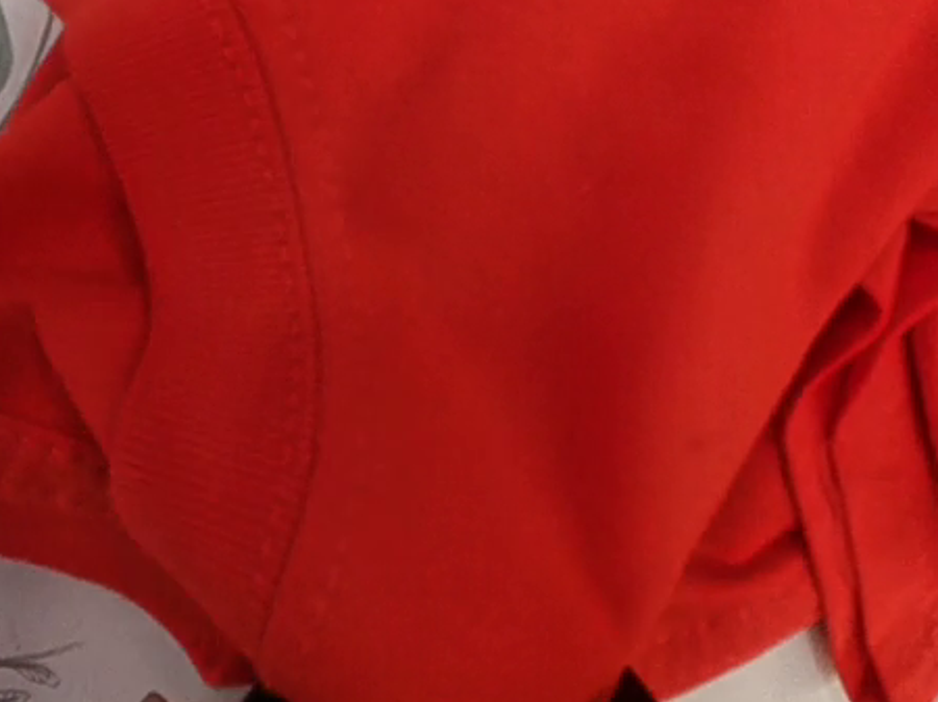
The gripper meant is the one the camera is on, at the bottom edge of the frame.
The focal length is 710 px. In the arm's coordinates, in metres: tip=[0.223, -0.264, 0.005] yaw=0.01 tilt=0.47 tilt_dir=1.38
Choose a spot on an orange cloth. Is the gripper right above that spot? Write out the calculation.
Orange cloth: pixel (515, 267)
Going straight down, the gripper lands at: (448, 681)
Gap right in the picture ≈ 0.006 m
Gap up in the picture ≈ 0.057 m
Picture right, in the arm's axes = (cos(yaw), sin(yaw)) = (cos(0.01), sin(0.01)) = (1.000, 0.010)
Picture up, in the arm's axes = (-sin(yaw), cos(yaw)) = (-0.010, 1.000)
Move = gap right × picture right + gap up × picture up = 0.006 × (1.000, 0.010) + 0.057 × (-0.010, 1.000) = (0.005, 0.057) m
Goal = tip + move = (0.223, -0.264) + (0.005, 0.057) = (0.228, -0.207) m
Distance to move = √(0.005² + 0.057²) = 0.057 m
Lined up (within 0.02 m)? 0.057 ≥ 0.02, so no
